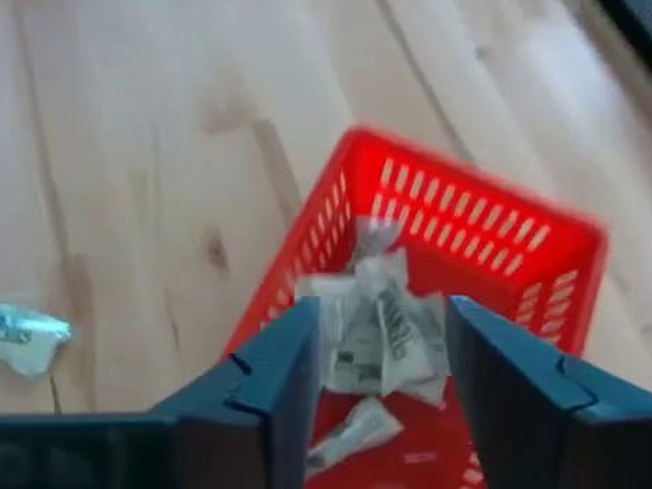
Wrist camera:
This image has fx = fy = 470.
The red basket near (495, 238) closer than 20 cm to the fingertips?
yes

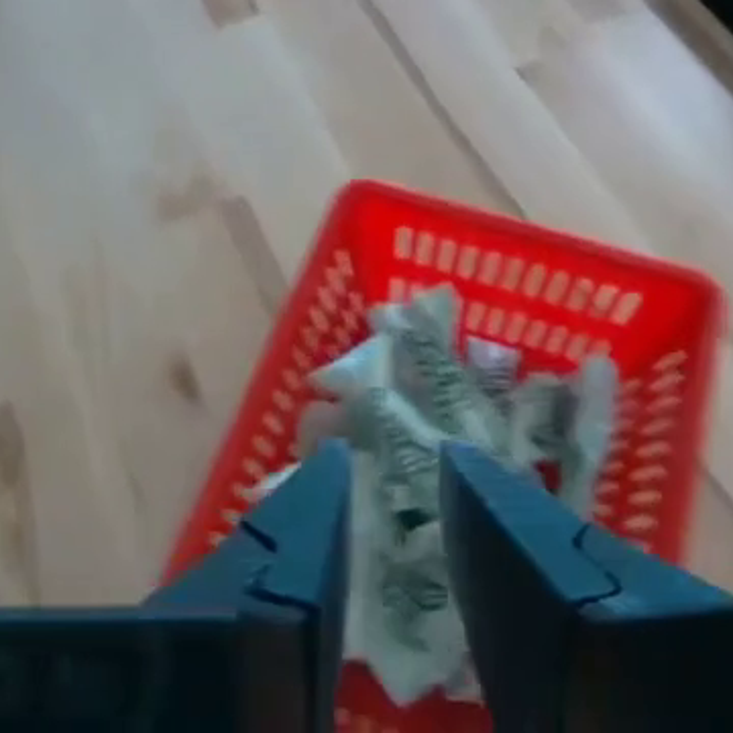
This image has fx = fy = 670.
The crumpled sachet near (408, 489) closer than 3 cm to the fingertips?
no

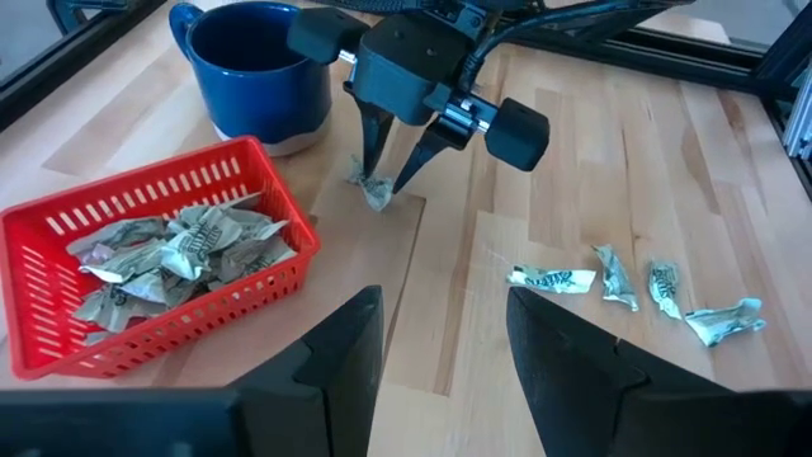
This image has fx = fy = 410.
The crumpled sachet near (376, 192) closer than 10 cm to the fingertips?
no

